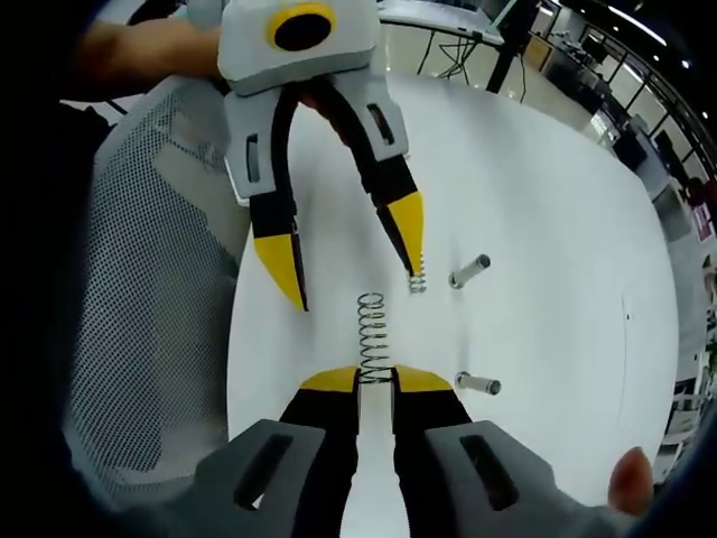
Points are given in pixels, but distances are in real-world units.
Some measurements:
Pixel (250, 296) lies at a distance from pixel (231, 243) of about 0.08m.
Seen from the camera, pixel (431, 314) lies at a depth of 0.21m.
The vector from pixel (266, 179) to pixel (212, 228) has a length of 0.16m.
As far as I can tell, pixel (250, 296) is 0.21m from the camera.
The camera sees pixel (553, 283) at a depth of 0.22m.
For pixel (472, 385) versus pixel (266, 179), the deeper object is pixel (472, 385).
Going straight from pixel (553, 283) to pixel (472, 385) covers 0.17m.
